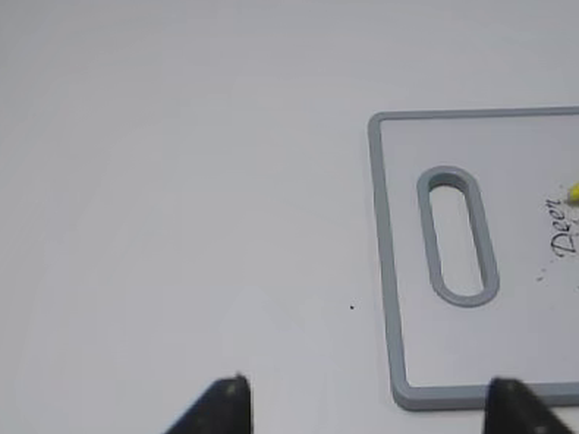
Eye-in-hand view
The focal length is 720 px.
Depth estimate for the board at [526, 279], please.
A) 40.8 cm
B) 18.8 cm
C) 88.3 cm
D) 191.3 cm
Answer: A
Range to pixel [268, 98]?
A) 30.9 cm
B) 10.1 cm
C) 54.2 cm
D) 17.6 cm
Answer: C
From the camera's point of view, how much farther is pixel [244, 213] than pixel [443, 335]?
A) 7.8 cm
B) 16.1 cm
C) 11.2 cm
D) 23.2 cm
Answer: A
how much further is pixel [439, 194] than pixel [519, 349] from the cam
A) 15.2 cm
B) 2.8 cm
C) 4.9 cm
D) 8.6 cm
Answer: D
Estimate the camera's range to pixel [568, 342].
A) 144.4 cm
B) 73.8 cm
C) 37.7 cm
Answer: C
